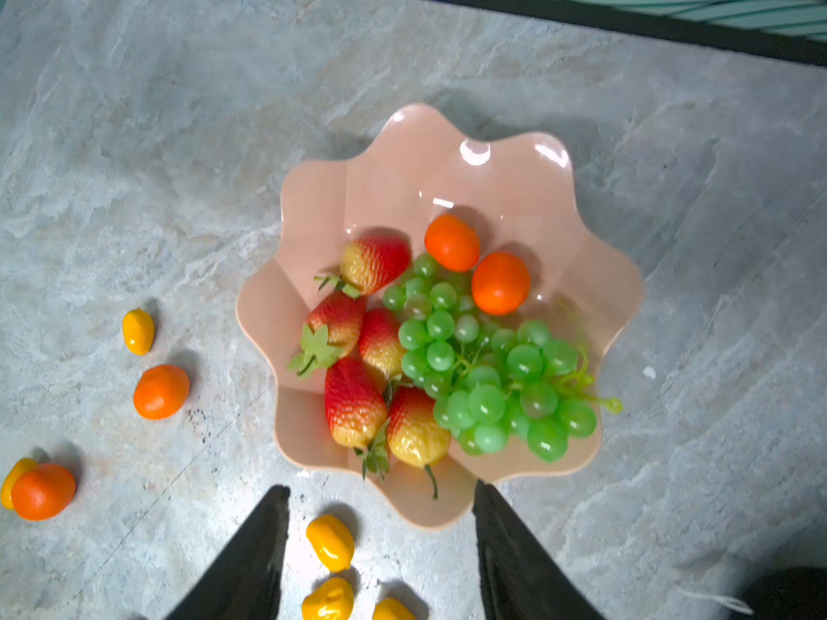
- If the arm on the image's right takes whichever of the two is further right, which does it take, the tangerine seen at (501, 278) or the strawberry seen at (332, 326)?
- the tangerine
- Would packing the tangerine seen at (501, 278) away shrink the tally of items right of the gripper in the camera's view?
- yes
